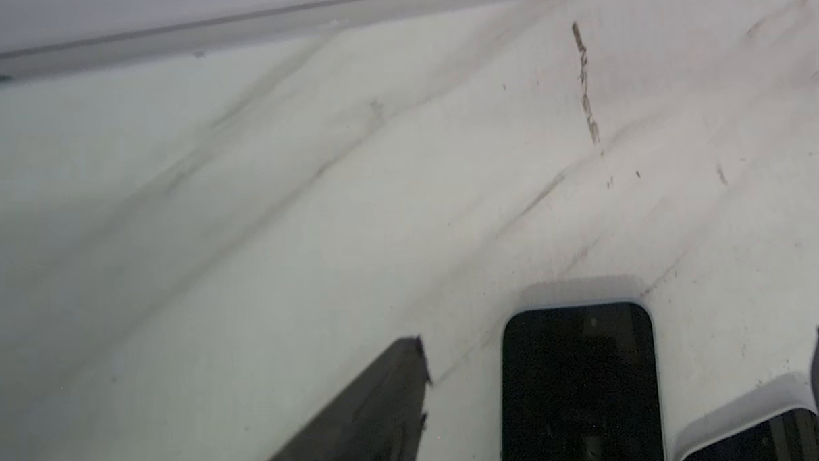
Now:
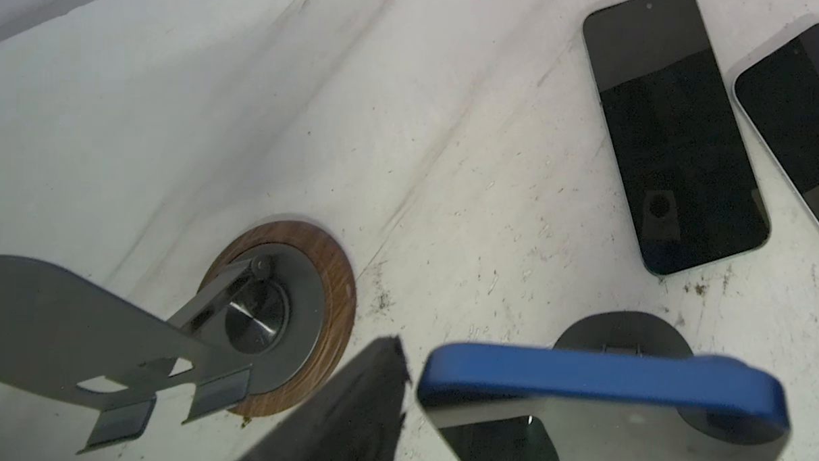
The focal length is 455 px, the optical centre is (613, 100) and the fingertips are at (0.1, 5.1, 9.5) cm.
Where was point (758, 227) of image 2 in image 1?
out of view
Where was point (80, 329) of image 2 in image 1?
out of view
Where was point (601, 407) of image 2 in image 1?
out of view
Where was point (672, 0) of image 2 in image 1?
[622, 319]
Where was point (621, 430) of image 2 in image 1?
out of view
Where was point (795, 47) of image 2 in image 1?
[762, 435]
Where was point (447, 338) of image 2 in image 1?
out of view
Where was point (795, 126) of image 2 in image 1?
out of view
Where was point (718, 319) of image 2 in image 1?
out of view
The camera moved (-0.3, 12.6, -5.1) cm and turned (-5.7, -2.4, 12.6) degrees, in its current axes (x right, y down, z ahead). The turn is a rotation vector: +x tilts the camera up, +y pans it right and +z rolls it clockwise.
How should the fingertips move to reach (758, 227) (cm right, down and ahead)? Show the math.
In image 1: out of view, so can't triangulate
Depth by eye ≈ 24.0 cm
Right of the camera ≈ 7.7 cm
Down from the camera ≈ 6.2 cm
Offset = (right, down, depth) - fingertips = (7.7, 6.2, 24.0) - (0.1, 5.1, 9.5) = (7.6, 1.1, 14.5) cm
Between the fingers? no
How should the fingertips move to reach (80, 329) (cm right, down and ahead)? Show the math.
In image 1: out of view, so can't triangulate
Depth by eye ≈ 15.8 cm
Right of the camera ≈ -18.6 cm
Down from the camera ≈ 7.5 cm
Offset = (right, down, depth) - fingertips = (-18.6, 7.5, 15.8) - (0.1, 5.1, 9.5) = (-18.7, 2.4, 6.3) cm
Between the fingers? no
